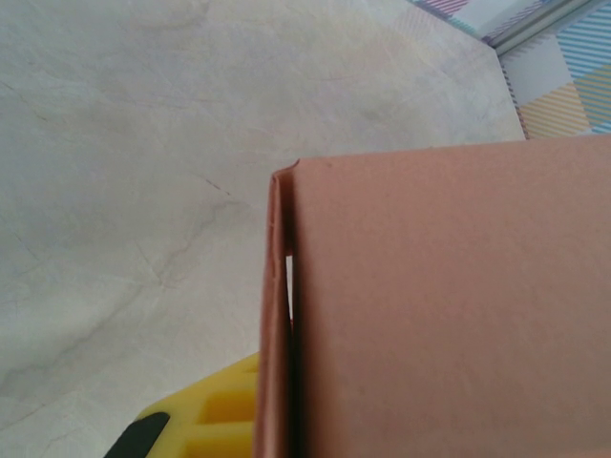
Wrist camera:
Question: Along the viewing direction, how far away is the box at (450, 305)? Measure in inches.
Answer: The camera is 2.2 inches from the box at (450, 305).

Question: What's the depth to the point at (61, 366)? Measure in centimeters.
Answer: The depth is 16.0 centimeters.

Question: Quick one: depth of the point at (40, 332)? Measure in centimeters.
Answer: Its depth is about 15.9 centimeters.

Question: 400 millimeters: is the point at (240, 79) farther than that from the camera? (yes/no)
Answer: No.

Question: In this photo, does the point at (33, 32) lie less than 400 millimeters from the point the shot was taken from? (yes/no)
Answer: Yes.

